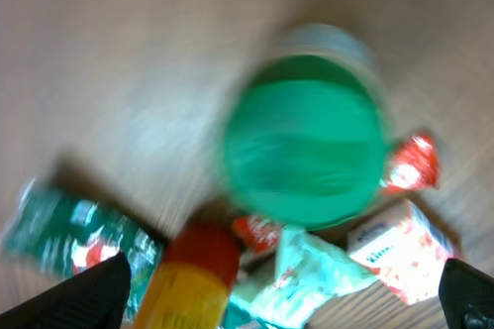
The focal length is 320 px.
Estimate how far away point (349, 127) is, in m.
0.107
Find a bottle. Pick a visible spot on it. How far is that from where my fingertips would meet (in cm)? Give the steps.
Where the fingertips would meet: at (284, 273), depth: about 9.5 cm
Bottle: at (185, 300), depth: about 20.7 cm
Forward = object depth - fingertip depth = 20.7 - 9.5 = 11.2 cm
Right of the fingertips: about -6.4 cm
Down from the fingertips: about 6.0 cm
Total distance = sqrt(forward^2 + right^2 + down^2) = sqrt(11.2^2 + (-6.4)^2 + 6.0^2) = 14.2 cm
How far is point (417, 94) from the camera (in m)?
0.182
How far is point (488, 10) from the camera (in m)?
0.154
